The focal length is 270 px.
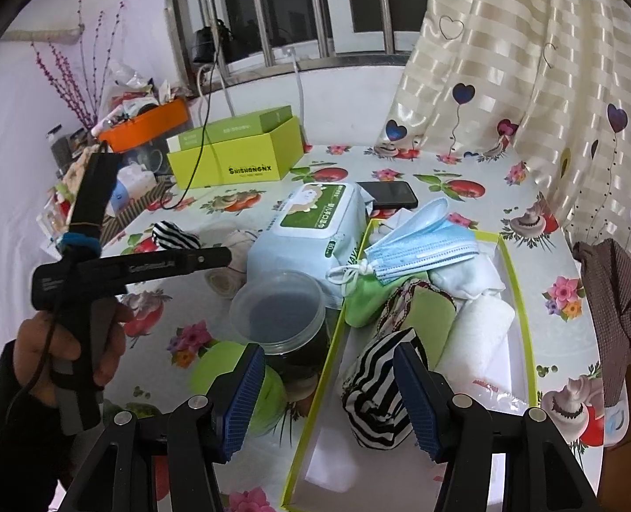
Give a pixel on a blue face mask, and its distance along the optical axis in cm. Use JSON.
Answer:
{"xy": [421, 248], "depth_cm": 18.4}

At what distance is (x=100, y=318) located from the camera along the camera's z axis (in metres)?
0.140

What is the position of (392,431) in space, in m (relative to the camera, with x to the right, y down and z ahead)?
(0.042, 0.096, 0.121)

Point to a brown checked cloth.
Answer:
(610,296)

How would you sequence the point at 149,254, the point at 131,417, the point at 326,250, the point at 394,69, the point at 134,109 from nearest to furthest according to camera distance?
the point at 131,417
the point at 149,254
the point at 326,250
the point at 394,69
the point at 134,109

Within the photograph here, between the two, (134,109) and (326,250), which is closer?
(326,250)

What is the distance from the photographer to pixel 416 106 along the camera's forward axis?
1.448ft

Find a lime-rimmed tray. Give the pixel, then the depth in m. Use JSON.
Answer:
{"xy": [522, 331], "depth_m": 0.164}

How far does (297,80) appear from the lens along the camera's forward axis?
51.7 centimetres

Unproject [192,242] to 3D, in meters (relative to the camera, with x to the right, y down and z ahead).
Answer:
(-0.169, -0.021, 0.346)

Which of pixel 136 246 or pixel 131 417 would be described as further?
pixel 136 246

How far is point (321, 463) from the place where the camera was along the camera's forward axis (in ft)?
0.469

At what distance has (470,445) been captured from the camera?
0.049 metres

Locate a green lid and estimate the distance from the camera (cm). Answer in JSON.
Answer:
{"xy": [212, 362], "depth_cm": 15.5}

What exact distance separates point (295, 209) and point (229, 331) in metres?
0.136

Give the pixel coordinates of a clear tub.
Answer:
(280,314)

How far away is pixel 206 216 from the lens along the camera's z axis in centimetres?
43.2

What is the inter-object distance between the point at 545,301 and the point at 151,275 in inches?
13.82

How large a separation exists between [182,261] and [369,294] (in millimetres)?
141

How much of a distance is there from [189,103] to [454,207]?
729 millimetres

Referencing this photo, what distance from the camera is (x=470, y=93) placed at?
1.176 ft

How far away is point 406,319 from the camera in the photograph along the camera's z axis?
0.178m
